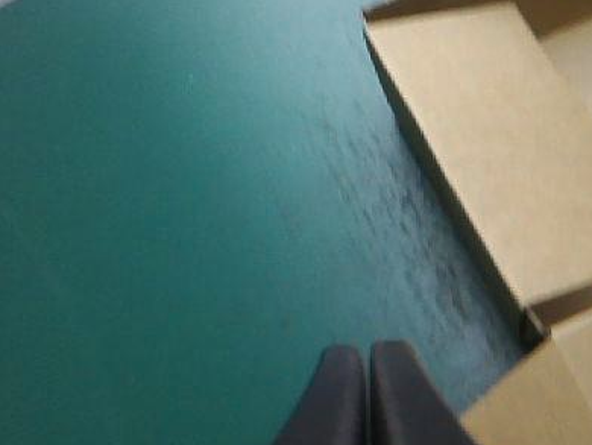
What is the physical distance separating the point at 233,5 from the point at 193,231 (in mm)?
171

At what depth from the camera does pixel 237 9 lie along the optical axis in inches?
21.20

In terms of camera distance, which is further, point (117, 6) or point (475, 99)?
point (117, 6)

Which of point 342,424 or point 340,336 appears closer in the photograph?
point 342,424

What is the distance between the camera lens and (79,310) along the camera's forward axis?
498 millimetres

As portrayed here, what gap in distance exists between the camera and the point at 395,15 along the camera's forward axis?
1.217ft

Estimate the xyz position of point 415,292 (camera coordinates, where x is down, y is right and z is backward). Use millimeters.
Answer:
(41, 70, -438)

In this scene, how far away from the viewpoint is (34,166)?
1.783 ft

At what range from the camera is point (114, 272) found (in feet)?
1.640

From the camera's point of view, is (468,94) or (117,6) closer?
(468,94)

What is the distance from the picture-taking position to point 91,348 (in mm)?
487

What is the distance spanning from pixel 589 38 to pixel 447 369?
0.222 metres

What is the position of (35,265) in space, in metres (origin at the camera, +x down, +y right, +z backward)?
(0.028, -0.171, -0.517)

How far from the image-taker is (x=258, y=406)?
1.459 ft

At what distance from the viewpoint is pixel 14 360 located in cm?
50.0

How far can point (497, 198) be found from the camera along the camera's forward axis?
303 mm

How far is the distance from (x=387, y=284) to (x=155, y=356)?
0.150 metres

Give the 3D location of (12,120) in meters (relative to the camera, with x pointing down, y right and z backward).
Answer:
(-0.074, -0.203, -0.561)

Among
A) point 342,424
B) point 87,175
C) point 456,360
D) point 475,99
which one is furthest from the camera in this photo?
point 87,175

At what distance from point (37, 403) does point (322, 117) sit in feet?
0.828

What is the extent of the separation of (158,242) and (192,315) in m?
0.056

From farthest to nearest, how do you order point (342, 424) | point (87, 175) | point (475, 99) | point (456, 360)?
point (87, 175) → point (456, 360) → point (475, 99) → point (342, 424)

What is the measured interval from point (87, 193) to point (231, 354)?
157mm
